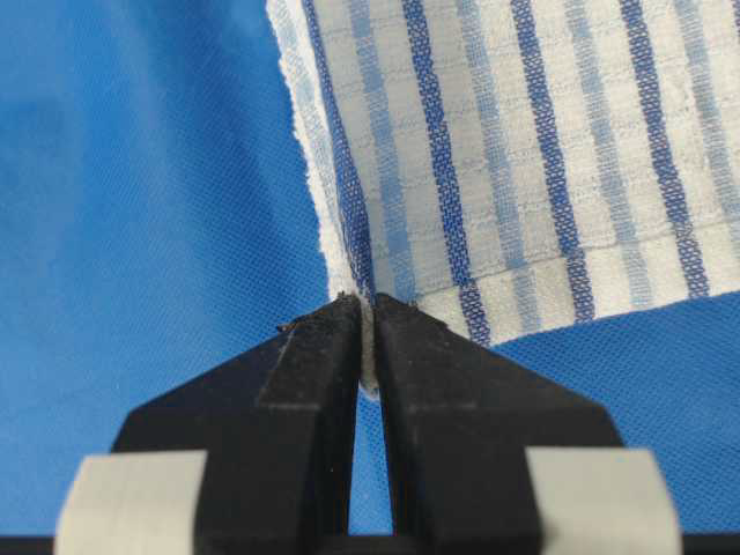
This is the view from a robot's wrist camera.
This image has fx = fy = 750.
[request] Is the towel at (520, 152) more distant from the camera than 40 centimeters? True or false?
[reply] false
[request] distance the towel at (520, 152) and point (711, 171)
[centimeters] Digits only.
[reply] 4.9
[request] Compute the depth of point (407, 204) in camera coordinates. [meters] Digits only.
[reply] 0.197
